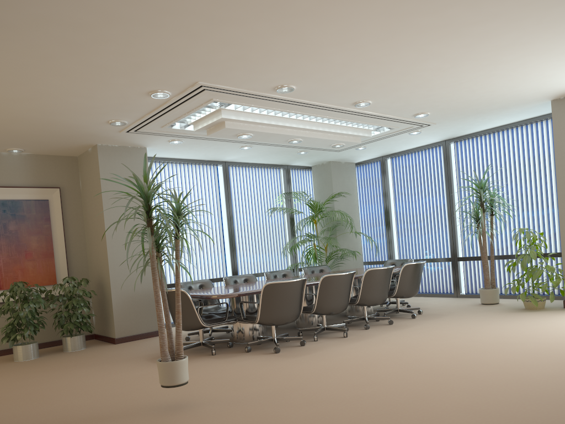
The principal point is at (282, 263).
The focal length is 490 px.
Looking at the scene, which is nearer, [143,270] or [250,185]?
[143,270]

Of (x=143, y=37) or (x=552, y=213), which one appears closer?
(x=143, y=37)

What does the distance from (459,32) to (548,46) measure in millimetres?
1226

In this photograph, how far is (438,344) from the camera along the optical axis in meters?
5.46

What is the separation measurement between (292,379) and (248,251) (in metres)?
5.65

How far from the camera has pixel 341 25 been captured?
13.4ft

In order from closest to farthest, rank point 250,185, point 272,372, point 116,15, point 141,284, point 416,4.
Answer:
point 116,15, point 416,4, point 272,372, point 141,284, point 250,185

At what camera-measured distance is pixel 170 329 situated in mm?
3997

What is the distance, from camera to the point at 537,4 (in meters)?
4.01

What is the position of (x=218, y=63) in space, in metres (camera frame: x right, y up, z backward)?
(-0.61, 1.92, -4.67)

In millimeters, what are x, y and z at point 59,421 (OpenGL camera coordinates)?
(-1777, -1258, -3884)

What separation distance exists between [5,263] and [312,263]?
571 centimetres

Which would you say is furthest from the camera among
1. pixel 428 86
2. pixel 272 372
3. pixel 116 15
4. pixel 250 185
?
pixel 250 185

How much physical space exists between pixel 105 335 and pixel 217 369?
329 cm

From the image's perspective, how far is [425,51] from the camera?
4.80 meters

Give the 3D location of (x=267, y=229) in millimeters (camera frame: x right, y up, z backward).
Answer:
(-322, 717, -10314)

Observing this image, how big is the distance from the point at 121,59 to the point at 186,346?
3.34 m

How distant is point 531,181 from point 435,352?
479 centimetres

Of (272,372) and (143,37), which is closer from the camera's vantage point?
(143,37)

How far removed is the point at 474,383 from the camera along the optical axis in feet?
12.9

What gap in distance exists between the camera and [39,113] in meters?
5.68

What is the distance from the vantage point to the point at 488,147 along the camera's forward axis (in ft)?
29.0

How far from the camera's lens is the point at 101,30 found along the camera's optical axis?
3808mm
